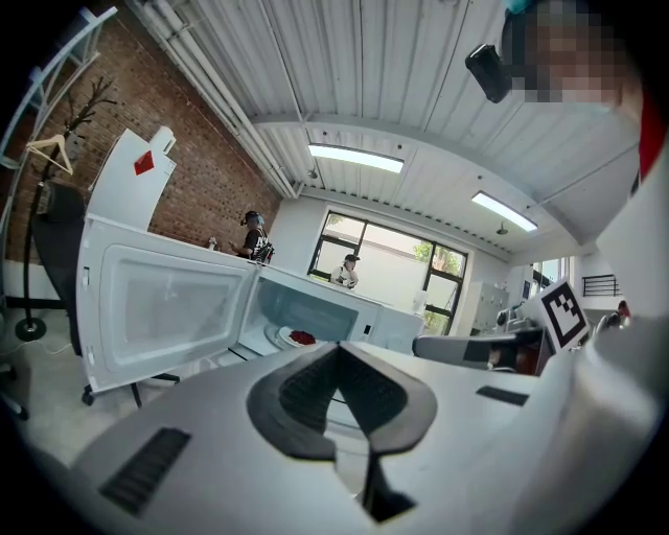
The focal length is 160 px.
Check whether the distance from the camera to point (254, 209) exceeds 180 cm. True or false? -> true
Find the depth of point (481, 265). -> Looks like 279 cm.
depth check: point (247, 298) beyond point (204, 216)? True or false? -> false
Along the viewing direction, how far away is point (374, 130)? -> It's roughly 134 cm from the lens.
please estimate depth for point (381, 239) -> That's 333 cm.
I'd like the distance from the camera to point (465, 327). -> 241 cm from the camera.
Next, the distance between point (254, 209) and point (204, 216). -> That's roughly 103 cm.
